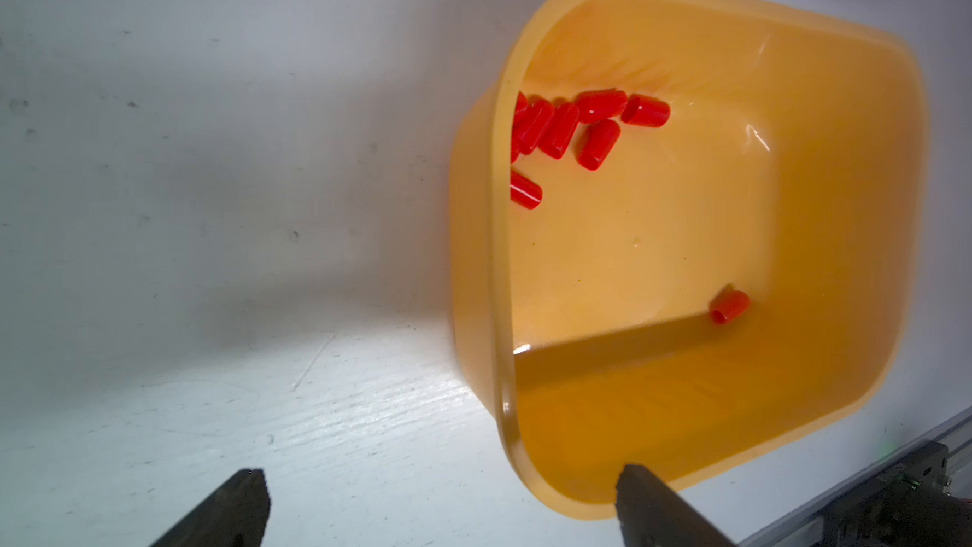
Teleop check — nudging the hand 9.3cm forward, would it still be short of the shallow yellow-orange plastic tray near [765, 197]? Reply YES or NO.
YES.
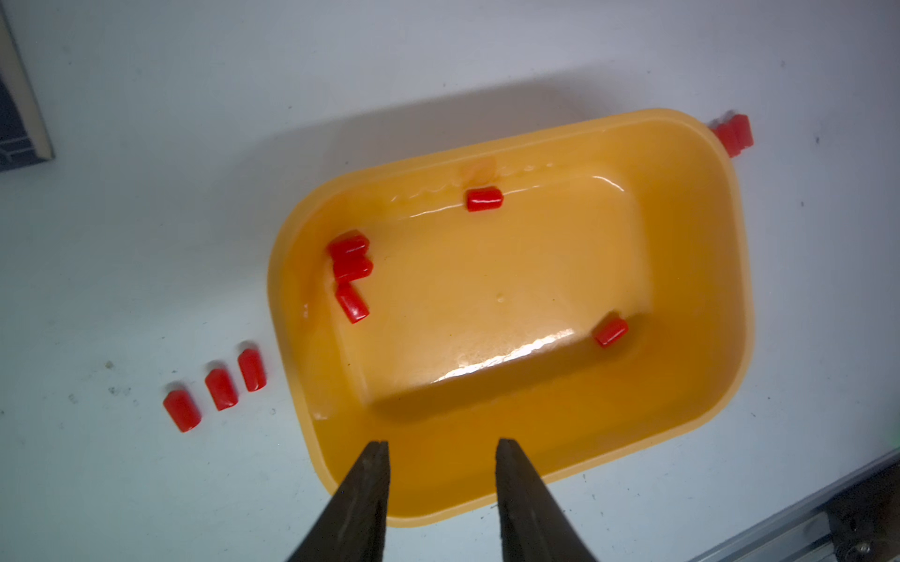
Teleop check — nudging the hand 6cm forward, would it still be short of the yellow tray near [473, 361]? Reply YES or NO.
YES.
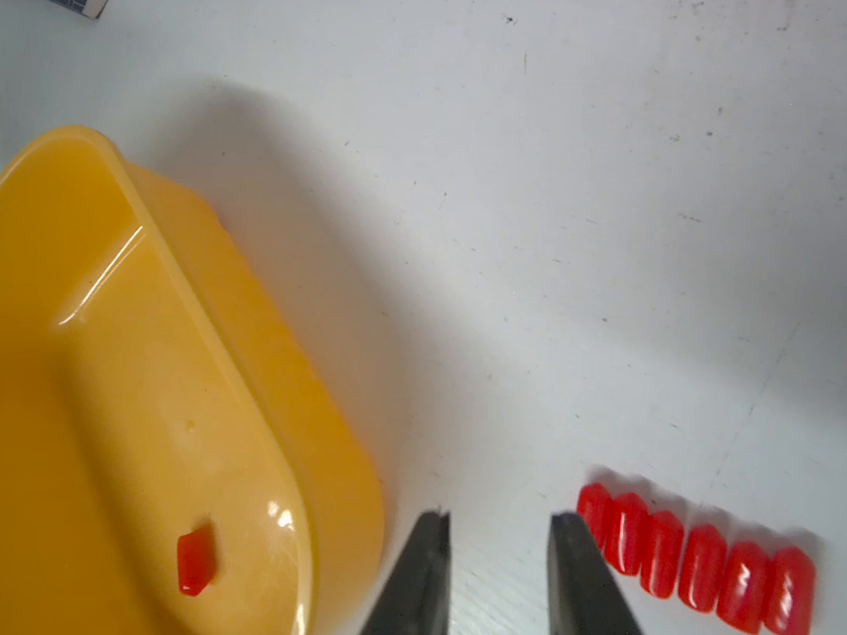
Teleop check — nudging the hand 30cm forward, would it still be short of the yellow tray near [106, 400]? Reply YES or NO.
NO.
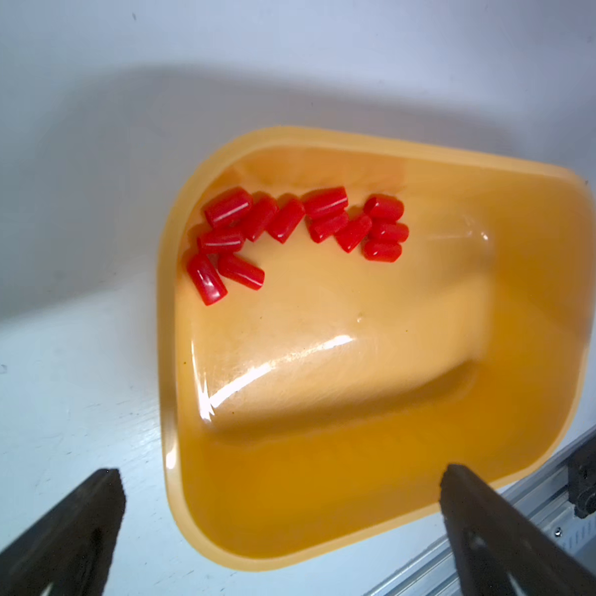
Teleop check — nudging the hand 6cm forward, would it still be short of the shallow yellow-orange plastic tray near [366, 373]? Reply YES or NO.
YES.
